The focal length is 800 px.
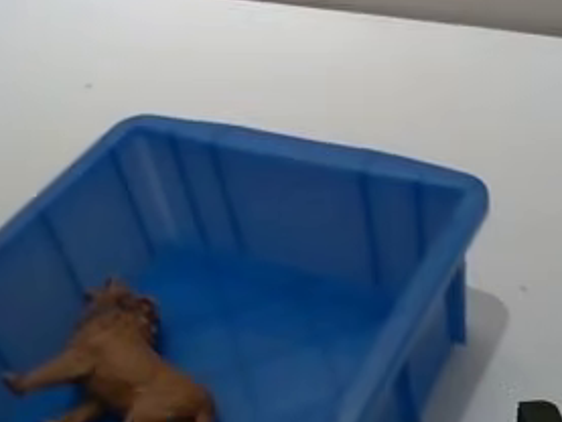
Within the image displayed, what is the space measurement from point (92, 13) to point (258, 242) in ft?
1.10

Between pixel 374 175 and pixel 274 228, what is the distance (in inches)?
2.68

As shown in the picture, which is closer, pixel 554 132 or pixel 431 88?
pixel 554 132

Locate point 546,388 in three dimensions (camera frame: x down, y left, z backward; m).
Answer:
(0.069, -0.103, -0.303)

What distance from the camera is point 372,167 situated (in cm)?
31.3

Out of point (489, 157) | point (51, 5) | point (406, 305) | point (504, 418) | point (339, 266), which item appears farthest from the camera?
point (51, 5)

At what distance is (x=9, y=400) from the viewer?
33.3 cm

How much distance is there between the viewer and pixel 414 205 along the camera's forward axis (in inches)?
12.18

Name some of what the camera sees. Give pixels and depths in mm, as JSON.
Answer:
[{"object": "brown lion doll", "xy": [128, 378], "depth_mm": 308}, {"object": "blue box", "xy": [311, 149], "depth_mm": 329}]

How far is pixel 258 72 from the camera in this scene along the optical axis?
0.52 m

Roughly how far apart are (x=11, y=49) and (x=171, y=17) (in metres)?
0.12

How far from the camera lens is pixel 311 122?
47.1 cm

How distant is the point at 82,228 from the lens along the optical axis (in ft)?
1.16

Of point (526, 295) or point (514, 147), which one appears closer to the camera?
point (526, 295)

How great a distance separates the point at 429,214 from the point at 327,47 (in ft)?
0.81

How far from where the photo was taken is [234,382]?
0.33m

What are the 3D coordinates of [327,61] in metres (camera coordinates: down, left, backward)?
(-0.096, -0.031, -0.516)

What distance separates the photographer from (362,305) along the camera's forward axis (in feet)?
1.15
